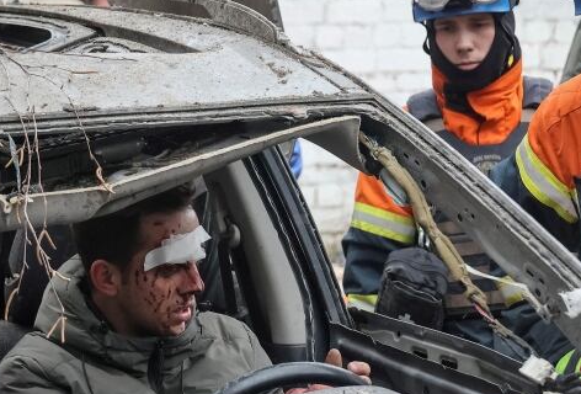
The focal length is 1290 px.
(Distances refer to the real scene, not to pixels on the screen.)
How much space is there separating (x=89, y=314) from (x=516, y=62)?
7.21 feet

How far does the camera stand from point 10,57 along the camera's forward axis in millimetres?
2835

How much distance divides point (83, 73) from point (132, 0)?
1.32m

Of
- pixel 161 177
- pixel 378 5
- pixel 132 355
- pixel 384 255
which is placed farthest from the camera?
pixel 378 5

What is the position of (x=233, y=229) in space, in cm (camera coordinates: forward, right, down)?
(372, -17, 9)

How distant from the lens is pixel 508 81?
467 centimetres

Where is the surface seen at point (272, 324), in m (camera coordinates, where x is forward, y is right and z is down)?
(3.71, -0.05, 0.37)

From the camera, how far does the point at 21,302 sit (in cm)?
344

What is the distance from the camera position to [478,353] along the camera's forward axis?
3243 mm

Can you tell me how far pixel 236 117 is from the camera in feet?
9.19

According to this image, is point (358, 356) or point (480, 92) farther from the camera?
point (480, 92)

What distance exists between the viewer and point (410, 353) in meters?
3.42

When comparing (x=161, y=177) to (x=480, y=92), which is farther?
(x=480, y=92)

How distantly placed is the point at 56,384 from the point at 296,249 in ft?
3.00

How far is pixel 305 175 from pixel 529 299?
7330 mm

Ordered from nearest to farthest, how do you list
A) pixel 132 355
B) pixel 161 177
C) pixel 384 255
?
1. pixel 161 177
2. pixel 132 355
3. pixel 384 255

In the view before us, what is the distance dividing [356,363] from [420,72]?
6.82m

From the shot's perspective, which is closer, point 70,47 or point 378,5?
point 70,47

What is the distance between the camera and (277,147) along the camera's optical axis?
368 cm

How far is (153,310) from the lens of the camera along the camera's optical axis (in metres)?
3.23

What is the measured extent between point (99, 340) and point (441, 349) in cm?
89

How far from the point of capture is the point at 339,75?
3091mm

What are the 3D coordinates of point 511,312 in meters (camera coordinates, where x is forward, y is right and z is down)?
(3.61, 0.61, 0.32)
